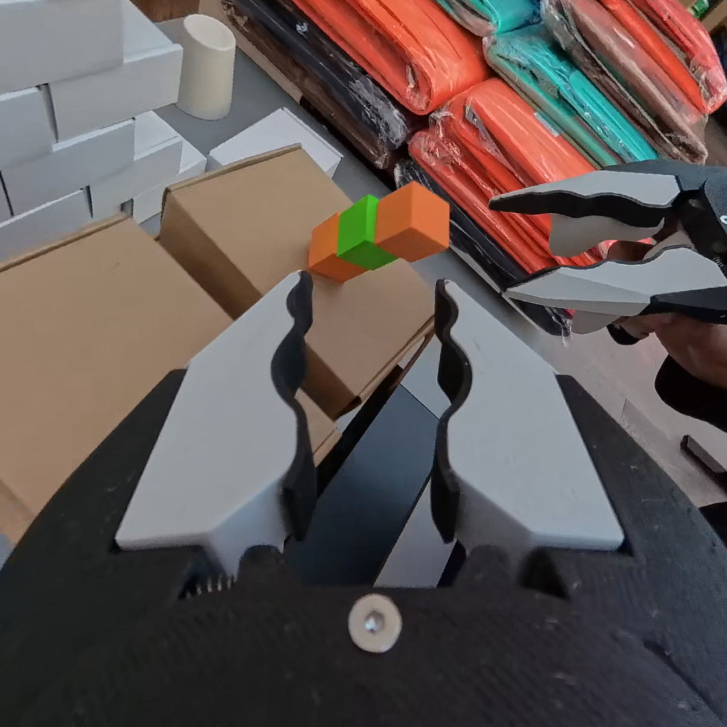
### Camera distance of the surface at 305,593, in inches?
2.2 inches.

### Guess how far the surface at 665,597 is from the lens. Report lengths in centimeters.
5.8 centimeters.

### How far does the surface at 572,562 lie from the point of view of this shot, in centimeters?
6.2 centimeters.

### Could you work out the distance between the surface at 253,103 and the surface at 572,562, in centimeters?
73.2 centimeters.

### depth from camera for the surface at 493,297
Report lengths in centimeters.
69.6 centimeters.

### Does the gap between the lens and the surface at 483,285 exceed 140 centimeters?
No.

